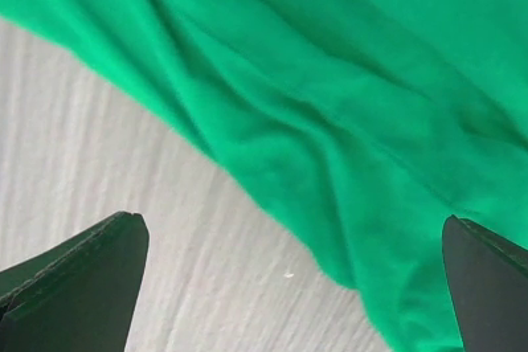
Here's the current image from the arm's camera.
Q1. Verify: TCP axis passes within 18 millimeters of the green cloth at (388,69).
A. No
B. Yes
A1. A

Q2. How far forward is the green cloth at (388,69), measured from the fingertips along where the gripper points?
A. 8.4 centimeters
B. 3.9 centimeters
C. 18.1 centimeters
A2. A

